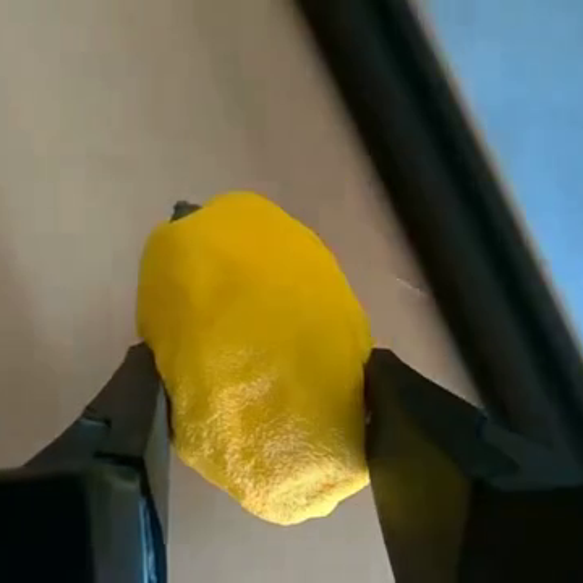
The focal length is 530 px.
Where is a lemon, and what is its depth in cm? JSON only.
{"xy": [253, 324], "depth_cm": 9.4}
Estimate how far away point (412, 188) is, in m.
0.140
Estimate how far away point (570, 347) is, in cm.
12.8
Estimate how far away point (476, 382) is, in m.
0.140
